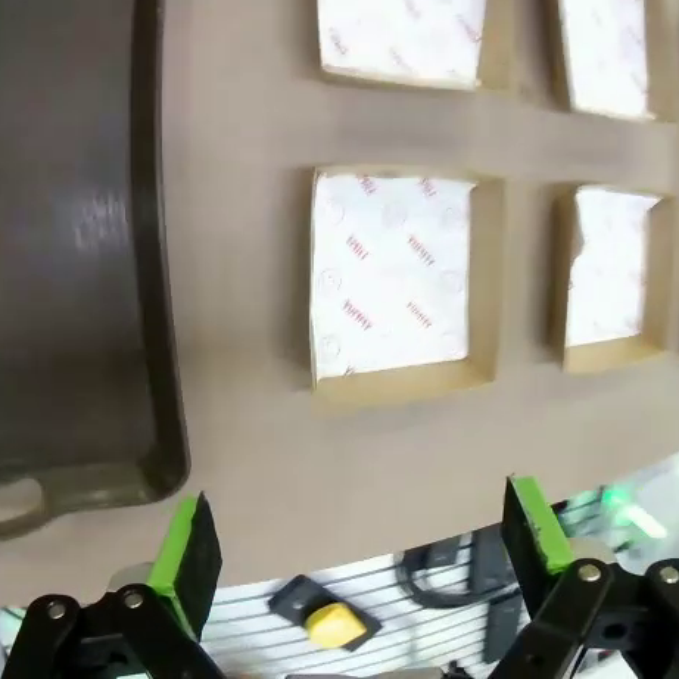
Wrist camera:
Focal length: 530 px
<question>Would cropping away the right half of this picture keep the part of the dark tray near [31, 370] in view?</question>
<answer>yes</answer>
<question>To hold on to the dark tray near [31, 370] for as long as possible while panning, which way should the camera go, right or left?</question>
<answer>left</answer>
